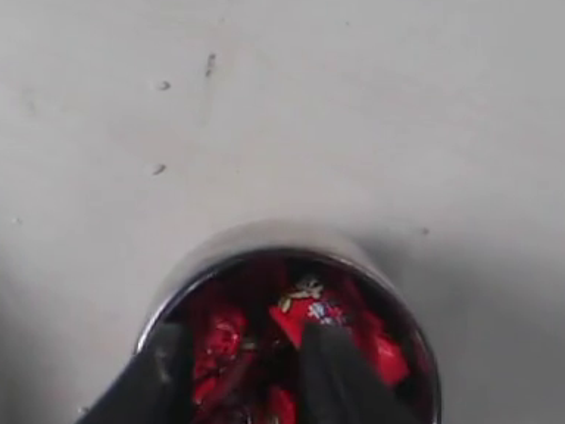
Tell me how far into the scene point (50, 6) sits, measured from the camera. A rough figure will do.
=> 23 cm
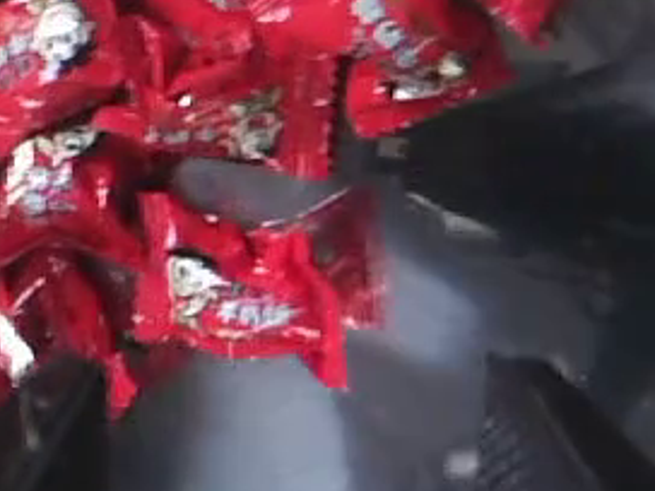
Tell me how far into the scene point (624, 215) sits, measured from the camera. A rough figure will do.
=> 20 cm
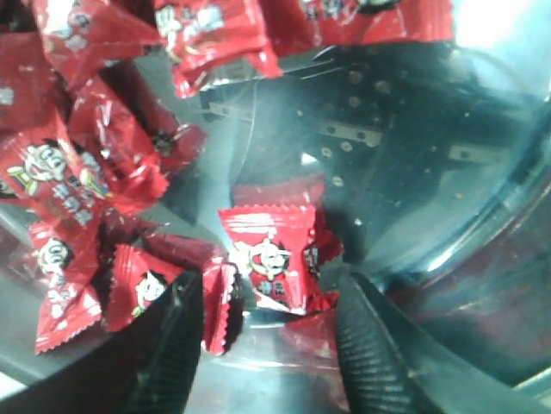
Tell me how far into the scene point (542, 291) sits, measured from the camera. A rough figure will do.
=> 10 cm
